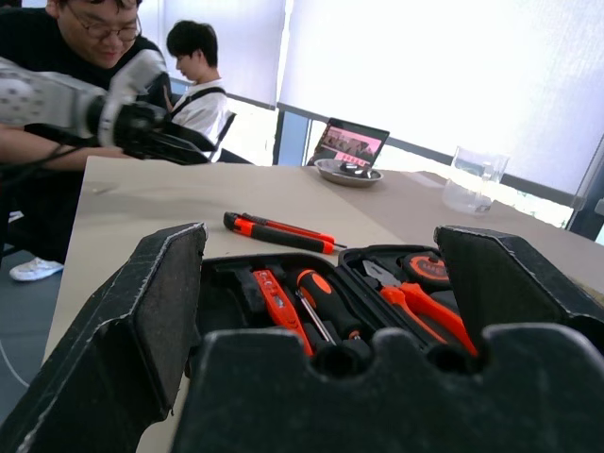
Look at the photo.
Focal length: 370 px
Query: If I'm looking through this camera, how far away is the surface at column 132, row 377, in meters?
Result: 0.061 meters.
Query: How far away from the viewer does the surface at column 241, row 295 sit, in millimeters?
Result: The depth is 297 millimeters.
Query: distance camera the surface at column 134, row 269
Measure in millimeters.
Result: I'd estimate 66 millimeters.
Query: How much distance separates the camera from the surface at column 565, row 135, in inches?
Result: 32.0 inches or so.
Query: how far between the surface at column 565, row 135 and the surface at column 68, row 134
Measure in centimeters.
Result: Looks like 93.1 centimeters.
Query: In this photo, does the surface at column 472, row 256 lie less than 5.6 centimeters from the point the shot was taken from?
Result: No.
